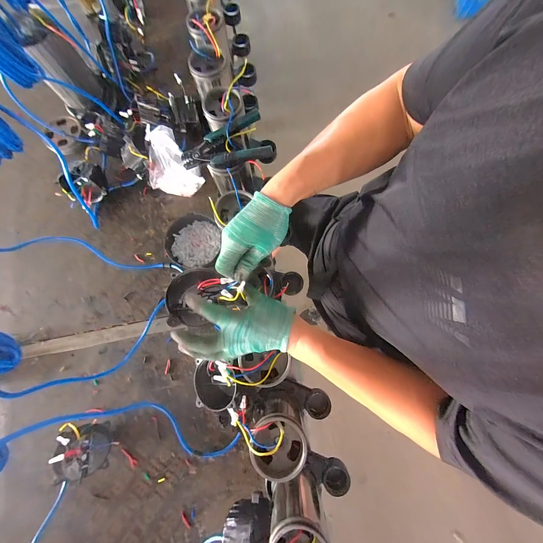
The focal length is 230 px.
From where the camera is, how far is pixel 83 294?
61.3 cm

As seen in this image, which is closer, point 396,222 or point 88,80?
point 396,222

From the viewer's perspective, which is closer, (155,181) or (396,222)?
(396,222)

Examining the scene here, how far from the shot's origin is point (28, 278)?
2.028 feet

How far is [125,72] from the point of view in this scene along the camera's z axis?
0.714 metres

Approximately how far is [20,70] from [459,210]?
2.217 feet

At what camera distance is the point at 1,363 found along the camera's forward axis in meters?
0.286

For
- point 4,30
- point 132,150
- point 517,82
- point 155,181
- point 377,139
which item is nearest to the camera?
point 517,82

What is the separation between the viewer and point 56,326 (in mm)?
596

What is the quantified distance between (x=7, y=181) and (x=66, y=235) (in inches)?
11.79

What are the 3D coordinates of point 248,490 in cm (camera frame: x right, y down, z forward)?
(-5.1, 47.4, 50.6)

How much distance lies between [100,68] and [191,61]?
35.1cm

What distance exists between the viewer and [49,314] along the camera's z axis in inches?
23.62

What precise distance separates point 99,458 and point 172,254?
18.20 inches

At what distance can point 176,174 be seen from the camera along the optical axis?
630mm

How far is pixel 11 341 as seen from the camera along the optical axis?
0.301m

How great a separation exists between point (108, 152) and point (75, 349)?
53.3 cm

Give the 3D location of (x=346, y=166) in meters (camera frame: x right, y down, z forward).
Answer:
(0.107, -0.150, 0.334)

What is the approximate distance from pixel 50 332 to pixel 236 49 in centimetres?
97.5

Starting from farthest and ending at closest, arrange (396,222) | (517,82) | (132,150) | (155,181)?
1. (155,181)
2. (132,150)
3. (396,222)
4. (517,82)

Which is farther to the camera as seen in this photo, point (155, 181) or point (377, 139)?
point (155, 181)

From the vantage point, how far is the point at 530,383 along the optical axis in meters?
0.164

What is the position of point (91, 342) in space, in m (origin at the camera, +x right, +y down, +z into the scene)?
(-0.449, 0.177, 0.584)
